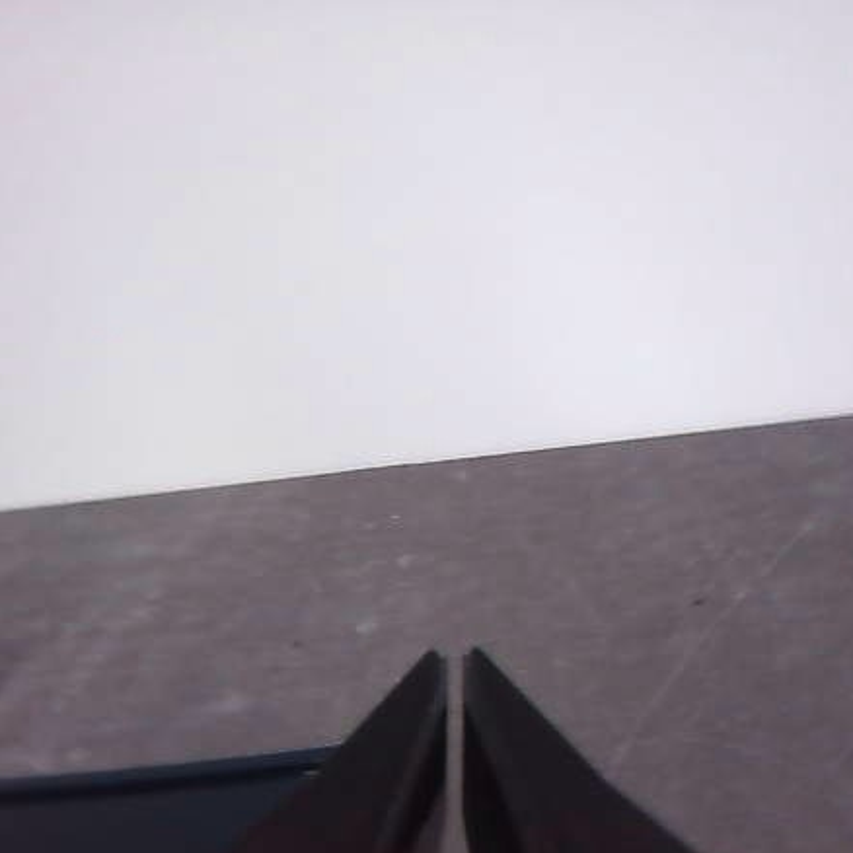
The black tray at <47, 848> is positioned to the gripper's left.
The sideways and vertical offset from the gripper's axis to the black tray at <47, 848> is 15.9 centimeters to the left and 19.5 centimeters down.
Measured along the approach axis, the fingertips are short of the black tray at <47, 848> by 16.6 centimeters.
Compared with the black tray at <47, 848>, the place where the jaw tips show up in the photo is higher.
